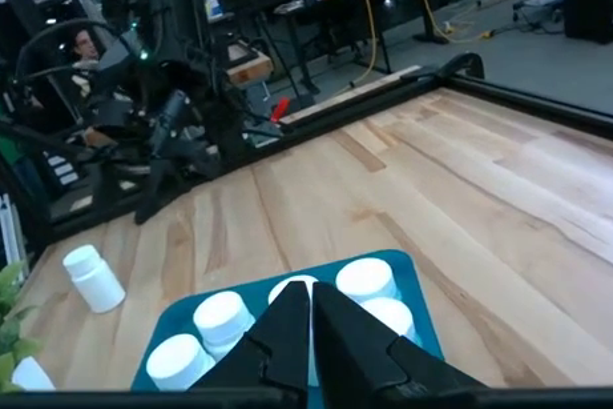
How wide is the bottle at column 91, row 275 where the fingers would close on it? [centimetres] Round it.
4 cm
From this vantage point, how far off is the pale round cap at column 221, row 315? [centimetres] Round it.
29 cm
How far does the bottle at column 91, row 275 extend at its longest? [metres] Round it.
0.07 m
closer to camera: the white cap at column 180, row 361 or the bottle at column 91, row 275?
the white cap
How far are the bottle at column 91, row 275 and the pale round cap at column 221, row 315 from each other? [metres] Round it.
0.24 m
